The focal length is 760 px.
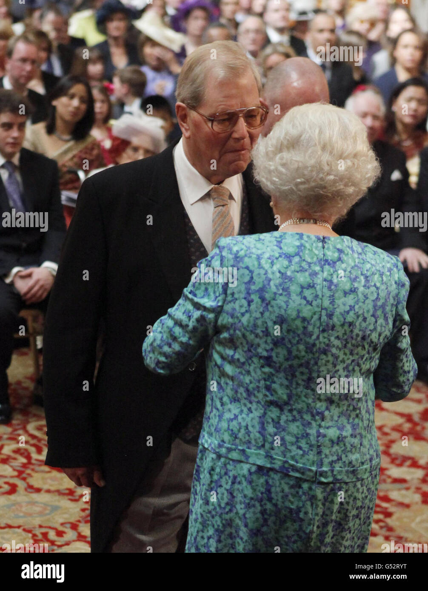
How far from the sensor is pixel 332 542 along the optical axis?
5.03ft

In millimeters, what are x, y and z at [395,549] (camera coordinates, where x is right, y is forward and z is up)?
(680, 2832, -955)

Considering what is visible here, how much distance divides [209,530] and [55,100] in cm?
394

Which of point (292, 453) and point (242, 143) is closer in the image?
point (292, 453)

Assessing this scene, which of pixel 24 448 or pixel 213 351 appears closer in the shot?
pixel 213 351

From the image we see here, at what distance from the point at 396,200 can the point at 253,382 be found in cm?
377

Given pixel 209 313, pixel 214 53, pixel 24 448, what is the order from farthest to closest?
pixel 24 448
pixel 214 53
pixel 209 313

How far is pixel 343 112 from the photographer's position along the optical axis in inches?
57.7

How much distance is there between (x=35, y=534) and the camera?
2.92 meters

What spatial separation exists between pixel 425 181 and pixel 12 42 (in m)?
2.97

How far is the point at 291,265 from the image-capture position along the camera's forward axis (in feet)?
4.58

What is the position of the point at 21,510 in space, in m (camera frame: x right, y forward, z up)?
(-0.79, 3.12, -0.89)

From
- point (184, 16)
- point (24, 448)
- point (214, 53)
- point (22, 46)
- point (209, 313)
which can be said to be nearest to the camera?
point (209, 313)

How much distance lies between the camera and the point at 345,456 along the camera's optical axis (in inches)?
58.1

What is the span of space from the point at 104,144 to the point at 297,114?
3.92 m

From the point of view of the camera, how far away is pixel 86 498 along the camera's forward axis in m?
2.57

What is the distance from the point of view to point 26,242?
14.0ft

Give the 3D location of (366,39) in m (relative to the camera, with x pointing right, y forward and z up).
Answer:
(1.33, 6.58, 2.23)

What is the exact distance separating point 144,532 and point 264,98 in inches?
64.1

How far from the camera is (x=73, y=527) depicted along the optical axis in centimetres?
299
